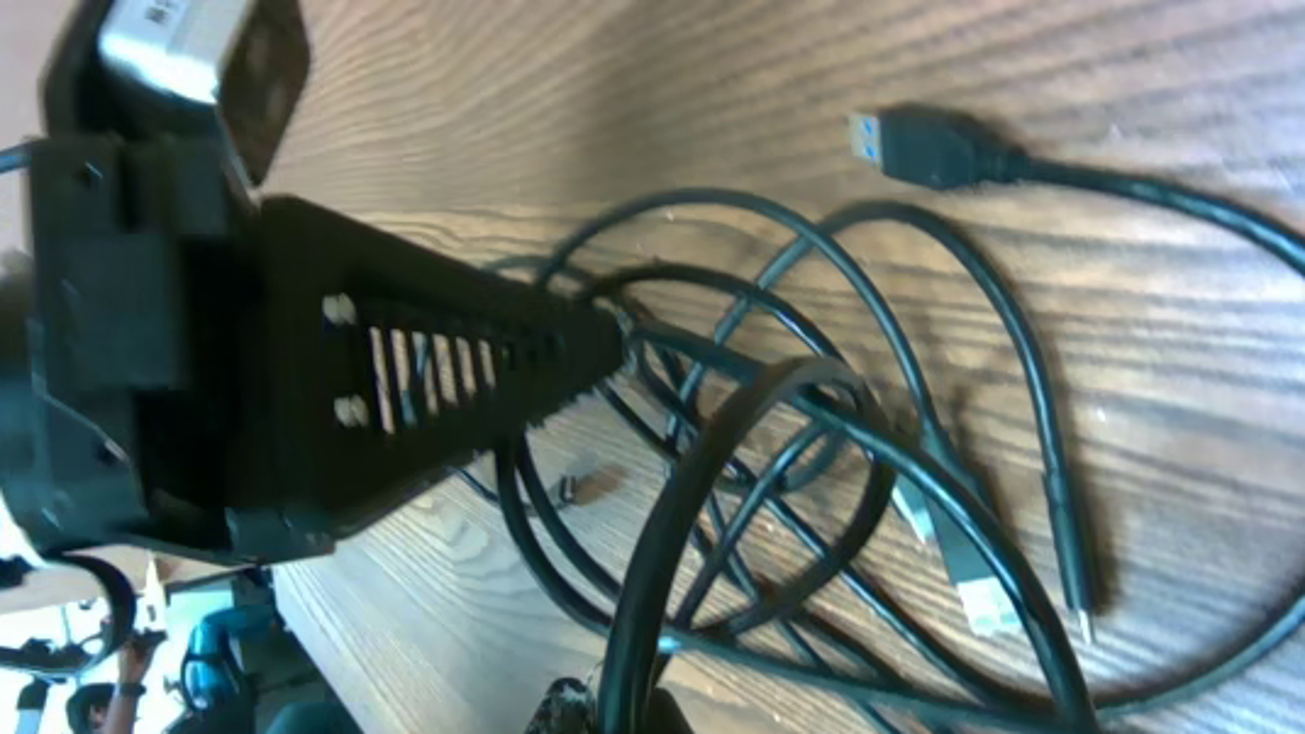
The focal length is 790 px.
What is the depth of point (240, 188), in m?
0.142
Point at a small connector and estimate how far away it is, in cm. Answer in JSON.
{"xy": [933, 147], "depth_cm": 17.2}
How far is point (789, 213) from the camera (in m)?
0.219
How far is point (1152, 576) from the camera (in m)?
0.162
